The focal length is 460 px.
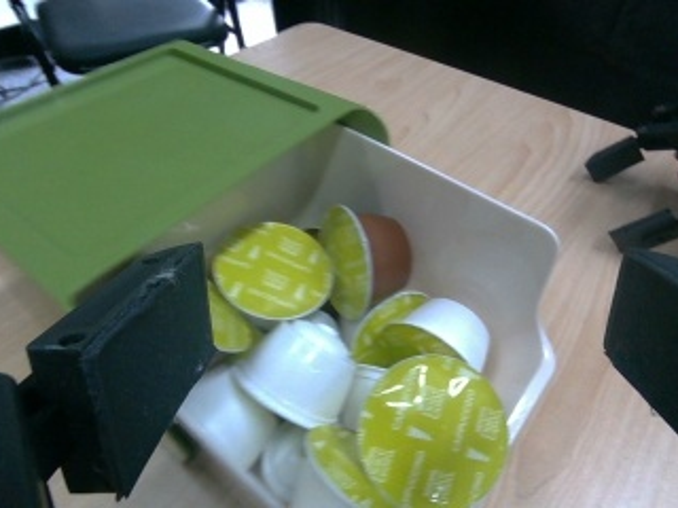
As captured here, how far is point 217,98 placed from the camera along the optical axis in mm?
220

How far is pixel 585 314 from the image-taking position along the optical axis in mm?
280

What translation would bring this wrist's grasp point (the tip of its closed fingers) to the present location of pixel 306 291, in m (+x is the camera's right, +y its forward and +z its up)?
(-0.031, 0.098, -0.009)

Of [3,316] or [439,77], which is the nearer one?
[3,316]

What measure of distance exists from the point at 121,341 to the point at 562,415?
0.237m

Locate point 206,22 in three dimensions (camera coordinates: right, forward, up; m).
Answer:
(-0.290, 1.027, 0.511)

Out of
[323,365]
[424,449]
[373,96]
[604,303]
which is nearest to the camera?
[424,449]

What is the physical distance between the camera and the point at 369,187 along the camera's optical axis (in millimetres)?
225

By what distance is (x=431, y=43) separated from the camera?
1251 mm

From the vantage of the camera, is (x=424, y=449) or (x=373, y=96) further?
(x=373, y=96)

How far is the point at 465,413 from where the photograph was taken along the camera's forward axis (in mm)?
160

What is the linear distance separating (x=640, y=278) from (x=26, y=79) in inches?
84.86

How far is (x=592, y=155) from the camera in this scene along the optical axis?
0.361 m

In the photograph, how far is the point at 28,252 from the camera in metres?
0.148

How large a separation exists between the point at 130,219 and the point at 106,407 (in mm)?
110

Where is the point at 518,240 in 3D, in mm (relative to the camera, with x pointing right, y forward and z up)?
(75, 187, 6)

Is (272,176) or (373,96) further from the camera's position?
(373,96)

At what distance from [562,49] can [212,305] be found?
1133 millimetres

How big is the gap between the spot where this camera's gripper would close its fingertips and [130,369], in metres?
0.065

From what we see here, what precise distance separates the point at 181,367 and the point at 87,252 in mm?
86

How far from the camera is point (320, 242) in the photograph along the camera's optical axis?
0.232m

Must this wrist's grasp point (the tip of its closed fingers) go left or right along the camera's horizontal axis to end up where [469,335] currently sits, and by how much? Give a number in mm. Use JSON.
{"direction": "right", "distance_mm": 41}

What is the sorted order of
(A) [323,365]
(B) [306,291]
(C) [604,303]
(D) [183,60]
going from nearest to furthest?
1. (A) [323,365]
2. (B) [306,291]
3. (D) [183,60]
4. (C) [604,303]

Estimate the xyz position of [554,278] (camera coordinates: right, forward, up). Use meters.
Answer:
(0.144, 0.300, -0.016)

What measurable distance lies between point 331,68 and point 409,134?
0.152 metres

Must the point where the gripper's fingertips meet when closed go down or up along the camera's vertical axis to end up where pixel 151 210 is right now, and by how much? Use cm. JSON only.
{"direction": "up", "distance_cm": 2.3}

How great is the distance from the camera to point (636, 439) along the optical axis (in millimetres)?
227
